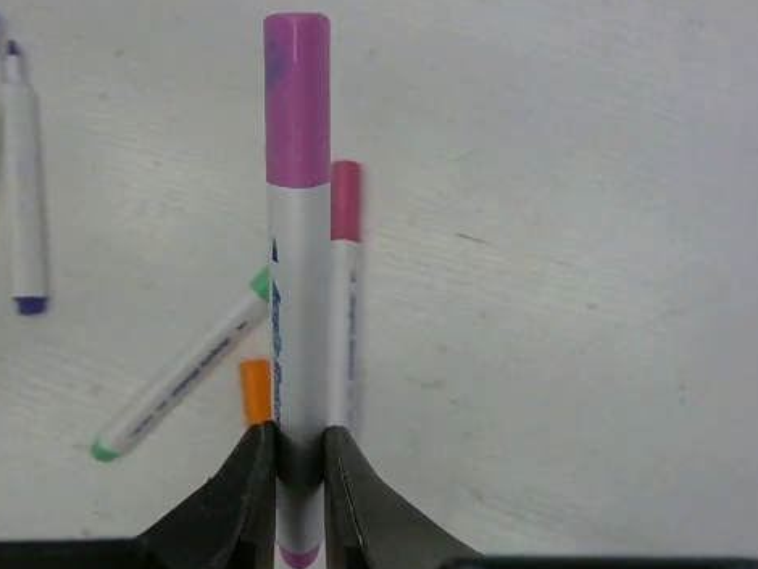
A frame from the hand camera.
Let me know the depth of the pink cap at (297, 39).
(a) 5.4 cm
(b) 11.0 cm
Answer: (b)
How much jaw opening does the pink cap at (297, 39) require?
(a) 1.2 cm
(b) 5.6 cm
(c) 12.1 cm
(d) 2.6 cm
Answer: (a)
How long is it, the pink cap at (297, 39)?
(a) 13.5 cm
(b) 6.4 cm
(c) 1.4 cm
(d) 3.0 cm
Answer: (d)
